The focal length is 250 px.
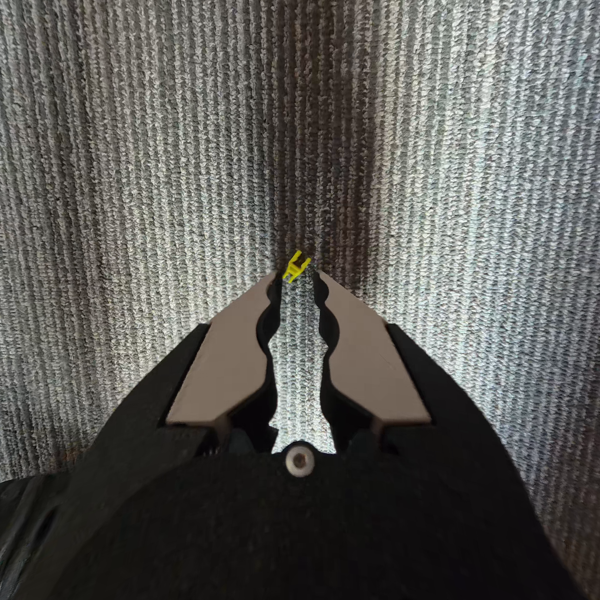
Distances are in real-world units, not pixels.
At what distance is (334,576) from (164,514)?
0.030 metres

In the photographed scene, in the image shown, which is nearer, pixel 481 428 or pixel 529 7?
pixel 481 428

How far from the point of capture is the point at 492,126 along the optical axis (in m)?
0.136

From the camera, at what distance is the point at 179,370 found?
0.076 metres

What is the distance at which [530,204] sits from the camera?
0.140 m

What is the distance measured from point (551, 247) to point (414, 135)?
0.100m

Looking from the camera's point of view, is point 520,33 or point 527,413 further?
point 527,413

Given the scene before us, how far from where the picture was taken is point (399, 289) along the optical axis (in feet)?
0.498

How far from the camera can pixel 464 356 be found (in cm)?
15.5

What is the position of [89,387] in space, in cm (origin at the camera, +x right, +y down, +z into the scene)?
(-14.6, 6.1, 17.5)

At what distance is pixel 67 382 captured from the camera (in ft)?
0.575

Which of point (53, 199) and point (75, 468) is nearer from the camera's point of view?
point (53, 199)

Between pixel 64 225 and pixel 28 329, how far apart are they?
0.077 m

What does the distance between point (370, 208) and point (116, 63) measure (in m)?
0.168

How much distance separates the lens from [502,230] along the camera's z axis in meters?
0.143

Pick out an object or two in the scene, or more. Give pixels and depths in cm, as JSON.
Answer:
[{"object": "grey ribbed carpet", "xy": [130, 162], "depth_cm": 15.2}, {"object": "small yellow plastic clip", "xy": [296, 267], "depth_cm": 14.9}]

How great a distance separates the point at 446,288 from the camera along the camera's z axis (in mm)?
150

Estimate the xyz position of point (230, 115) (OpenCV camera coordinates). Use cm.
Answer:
(-4.0, -10.5, 14.4)
